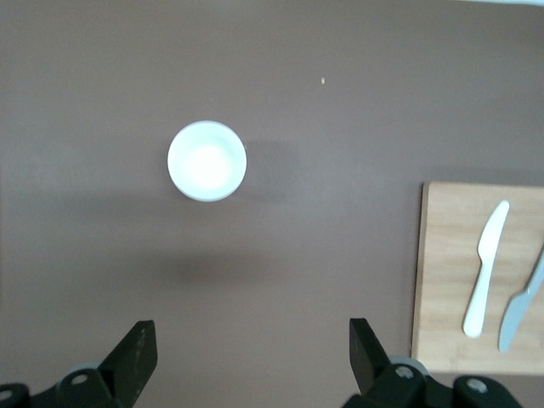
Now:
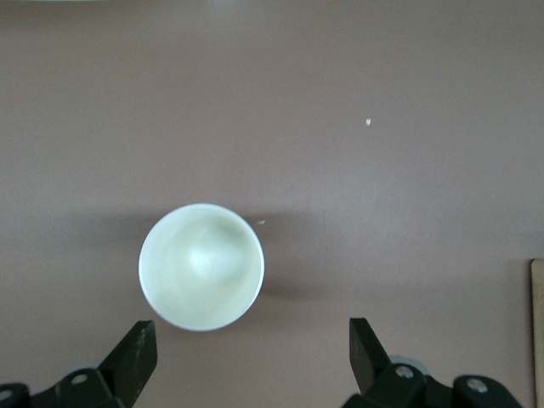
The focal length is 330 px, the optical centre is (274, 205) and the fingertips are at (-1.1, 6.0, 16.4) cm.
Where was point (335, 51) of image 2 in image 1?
[301, 27]
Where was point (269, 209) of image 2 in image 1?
[252, 138]
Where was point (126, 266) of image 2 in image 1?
[148, 181]
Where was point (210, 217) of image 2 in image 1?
[214, 132]
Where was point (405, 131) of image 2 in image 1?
[347, 89]
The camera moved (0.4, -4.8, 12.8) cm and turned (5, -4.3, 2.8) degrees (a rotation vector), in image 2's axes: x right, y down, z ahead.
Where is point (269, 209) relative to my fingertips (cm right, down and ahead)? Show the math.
In image 1: (252, 138)
Lens distortion: small
With the camera's turn undone = (252, 138) rotated by (-5, 4.3, -2.8) degrees = (274, 168)
Shift in y = 168 − 209 = -41 px
Pixels from centre = 168 − 205 = -37 px
Depth = (focal length × move down − pixels from centre × move ahead) / shift = (330 × (-4.8) − (-37) × 12.8) / (-41) = (-1584 − (-473.6)) / (-41) = -1110.4 / (-41) = 27.1 cm
Right of the camera = (x − centre x) × depth / focal length = (269 − 274) × 27.1 / 330 = -0.4 cm
Down from the camera = (y − centre y) × depth / focal length = (209 − 205) × 27.1 / 330 = 0.3 cm
From the fingertips = (right, down, depth) − fingertips = (-0.4, 0.3, 27.1) − (-1.1, 6.0, 16.4) = (0.7, -5.7, 10.7) cm
If I closed now, would that point be between the fingertips? no
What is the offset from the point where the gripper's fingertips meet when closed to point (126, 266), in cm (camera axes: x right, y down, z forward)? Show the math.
In image 1: (148, 181)
Lens distortion: small
With the camera's turn undone = (148, 181) rotated by (-5, 4.3, -2.8) degrees = (176, 216)
Shift in x = 176 − 126 = 50 px
Pixels from centre = 176 − 274 = -98 px
Depth = (focal length × move right − pixels from centre × move ahead) / shift = (330 × 0.4 − (-98) × 12.8) / 50 = (132 − (-1254.4)) / 50 = 1386.4 / 50 = 27.7 cm
Right of the camera ≈ -12.5 cm
Down from the camera ≈ 5.2 cm
From the fingertips = (right, down, depth) − fingertips = (-12.5, 5.2, 27.7) − (-1.1, 6.0, 16.4) = (-11.4, -0.8, 11.3) cm
If I closed now, would that point be between the fingertips? no
